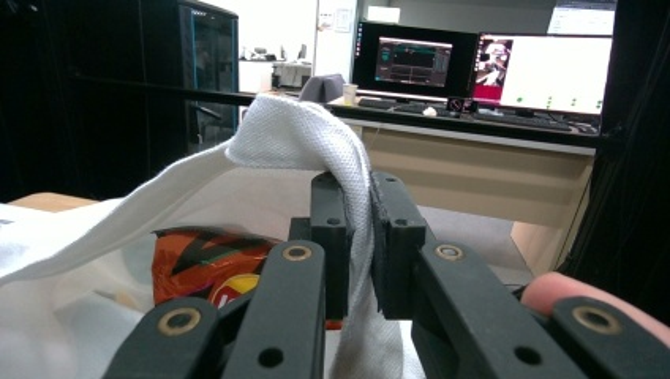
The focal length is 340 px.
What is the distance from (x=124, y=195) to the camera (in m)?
1.571

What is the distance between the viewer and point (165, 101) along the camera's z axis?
4.791 feet

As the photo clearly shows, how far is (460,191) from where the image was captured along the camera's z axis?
64.72 inches

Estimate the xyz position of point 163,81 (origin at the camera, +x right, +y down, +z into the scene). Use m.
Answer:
(-0.722, -0.457, 1.448)

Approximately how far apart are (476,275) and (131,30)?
5.330 feet

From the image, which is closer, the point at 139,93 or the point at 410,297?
the point at 410,297

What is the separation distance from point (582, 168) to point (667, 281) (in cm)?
62.7

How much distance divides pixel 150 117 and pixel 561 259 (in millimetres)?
1968

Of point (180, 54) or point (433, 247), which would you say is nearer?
point (433, 247)

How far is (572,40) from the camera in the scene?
1.630 m

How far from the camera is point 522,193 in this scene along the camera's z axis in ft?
5.234

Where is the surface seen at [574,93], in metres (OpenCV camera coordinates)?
(1.195, -0.473, 1.693)

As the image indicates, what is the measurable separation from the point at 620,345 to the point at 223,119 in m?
2.174

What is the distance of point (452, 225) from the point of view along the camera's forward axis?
2.307m

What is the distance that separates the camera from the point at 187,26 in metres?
1.445

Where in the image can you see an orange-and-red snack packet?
(207, 264)

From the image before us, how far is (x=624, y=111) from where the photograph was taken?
108.3cm
